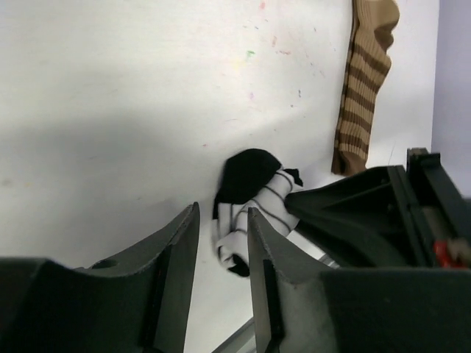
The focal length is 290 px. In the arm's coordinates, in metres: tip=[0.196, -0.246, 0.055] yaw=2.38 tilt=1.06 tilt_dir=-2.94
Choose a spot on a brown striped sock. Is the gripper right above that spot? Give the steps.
Brown striped sock: at (375, 16)
Spot straight below the gripper: (173, 201)
Offset right in the picture ≈ 0.249 m
Offset up in the picture ≈ 0.189 m
Picture right, in the arm's axes = (cos(yaw), sin(yaw)) = (cos(2.38), sin(2.38)) = (-0.724, 0.690)
Picture up, in the arm's axes = (-sin(yaw), cos(yaw)) = (-0.690, -0.724)
Move = offset right × picture right + offset up × picture up = 0.249 × (-0.724, 0.690) + 0.189 × (-0.690, -0.724) = (-0.311, 0.035) m
Goal = tip + move = (0.196, -0.246) + (-0.311, 0.035) = (-0.115, -0.211) m
Length of the move = √((-0.311)² + 0.035²) = 0.313 m
Lined up (within 0.02 m)? 0.313 ≥ 0.02, so no
